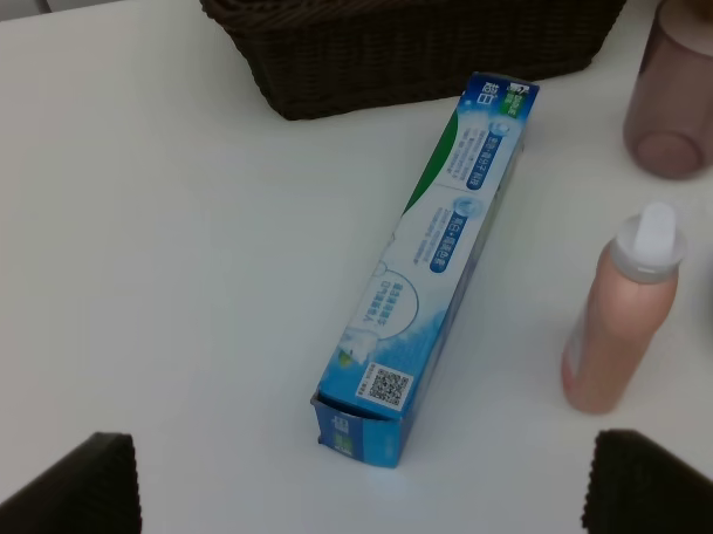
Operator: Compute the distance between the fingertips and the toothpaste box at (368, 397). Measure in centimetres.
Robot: The toothpaste box sits 18.8cm from the gripper's fingertips.
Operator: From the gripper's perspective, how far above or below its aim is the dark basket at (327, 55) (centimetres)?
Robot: In the tool frame, the up-or-down offset from the tool line to the dark basket is 3.1cm up.
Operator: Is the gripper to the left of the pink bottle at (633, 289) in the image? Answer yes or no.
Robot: yes
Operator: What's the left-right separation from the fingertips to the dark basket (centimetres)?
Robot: Lining my fingers up with the dark basket takes a sideways move of 1.3cm left.
